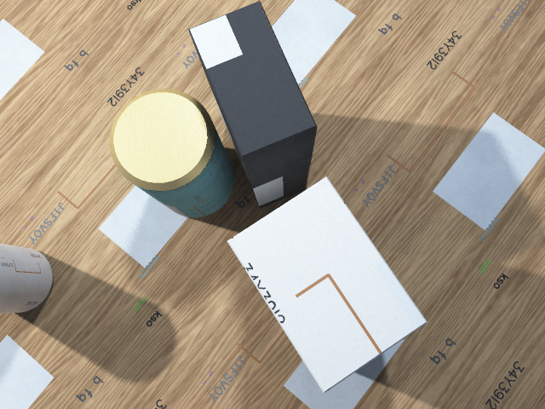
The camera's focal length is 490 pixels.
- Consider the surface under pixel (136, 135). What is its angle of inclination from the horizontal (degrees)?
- 0°
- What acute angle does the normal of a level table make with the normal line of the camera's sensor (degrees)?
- 10°
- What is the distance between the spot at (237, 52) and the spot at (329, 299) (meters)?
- 0.139 m
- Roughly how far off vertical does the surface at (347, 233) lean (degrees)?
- 90°
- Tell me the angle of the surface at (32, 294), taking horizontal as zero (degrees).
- 90°
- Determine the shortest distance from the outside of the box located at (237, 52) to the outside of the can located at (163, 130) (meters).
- 0.008 m
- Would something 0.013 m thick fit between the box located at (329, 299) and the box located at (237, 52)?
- yes
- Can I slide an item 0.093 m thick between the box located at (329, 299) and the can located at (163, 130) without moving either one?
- no
